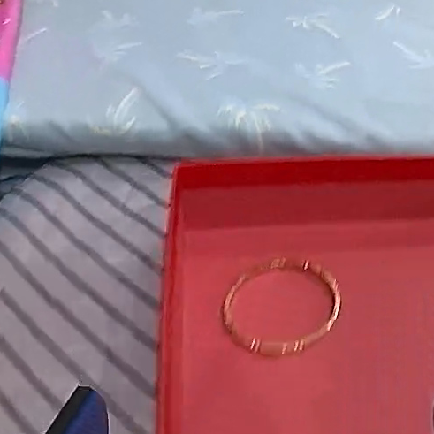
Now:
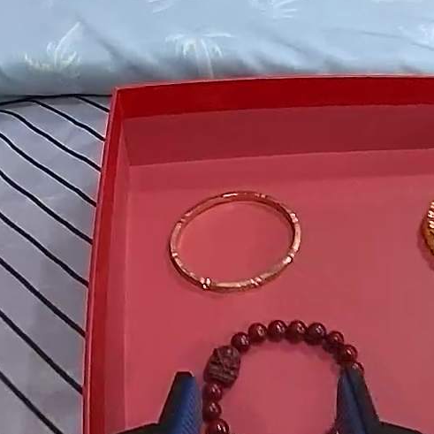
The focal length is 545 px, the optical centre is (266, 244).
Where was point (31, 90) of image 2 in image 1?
[91, 149]
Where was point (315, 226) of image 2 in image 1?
[353, 293]
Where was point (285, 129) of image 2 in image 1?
[329, 202]
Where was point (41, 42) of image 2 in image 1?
[101, 106]
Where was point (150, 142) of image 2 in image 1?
[206, 210]
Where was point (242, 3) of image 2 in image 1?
[289, 70]
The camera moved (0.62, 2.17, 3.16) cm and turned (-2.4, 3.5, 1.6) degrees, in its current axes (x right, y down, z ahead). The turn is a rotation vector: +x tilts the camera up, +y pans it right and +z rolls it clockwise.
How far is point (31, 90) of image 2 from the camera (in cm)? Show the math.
In image 1: (91, 149)
Lens distortion: too large to triangulate
Depth by eye ≈ 30.5 cm
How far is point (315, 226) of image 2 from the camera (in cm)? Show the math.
In image 1: (353, 293)
Lens distortion: small
Corrected for the turn = (353, 293) rotated by (2.4, -3.5, -1.6) degrees = (320, 268)
Disparity in y = 268 - 226 = 42 px
Pixels from centre = 268 - 244 = 24 px
Depth = (focal length × move down - pixels from centre × move ahead) / disparity = (545 × 2.17 - 24 × 3.16) / 42 = (1182.65 - 75.84) / 42 = 1106.81 / 42 = 26.4 cm
